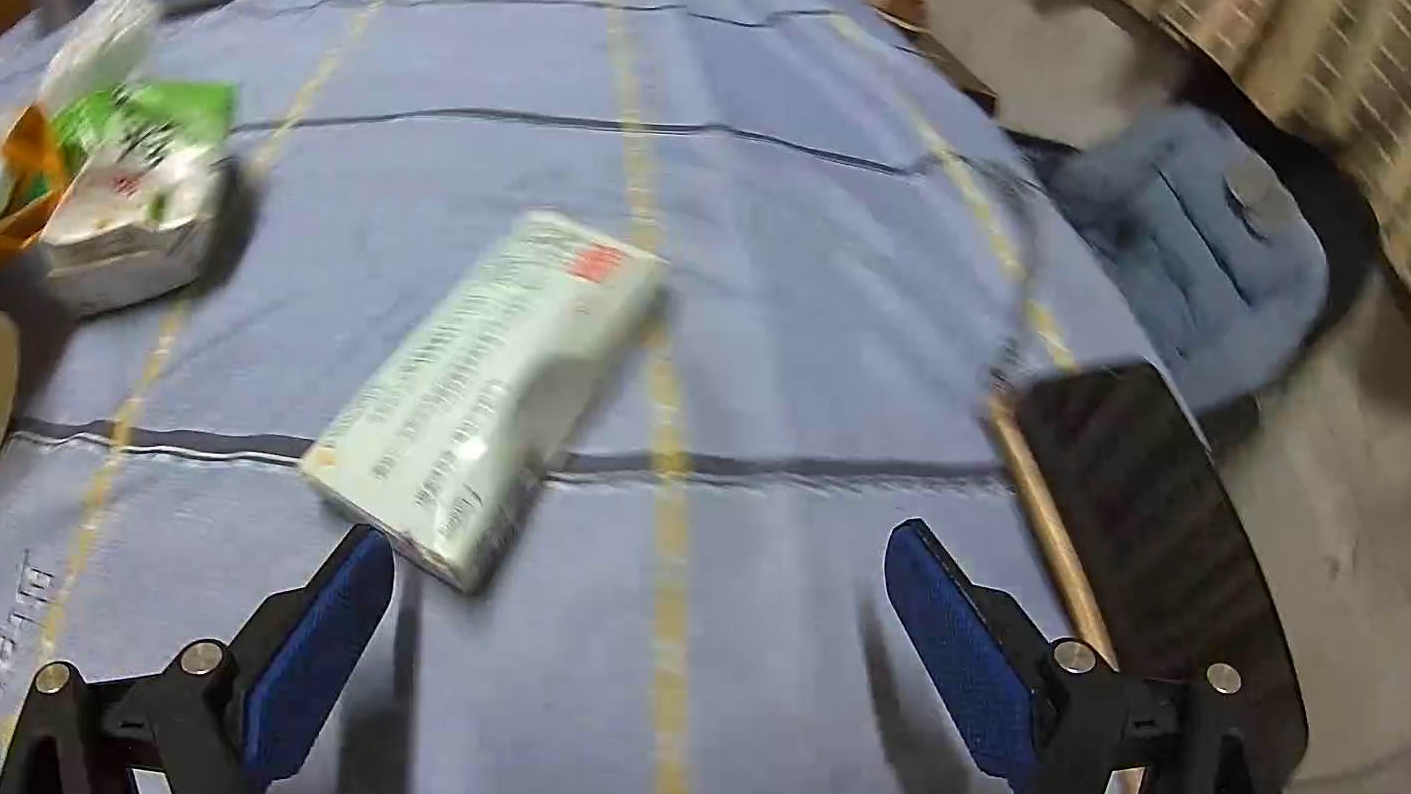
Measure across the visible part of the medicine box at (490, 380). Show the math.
Physical size ≈ 4.8 cm
Edge pixels: (413, 330), (573, 434)
Size in pixels = √((573 - 413)² + (434 - 330)²) = 191 px
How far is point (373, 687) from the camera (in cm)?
10.8
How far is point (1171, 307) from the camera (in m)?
0.64
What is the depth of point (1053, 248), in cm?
23.4
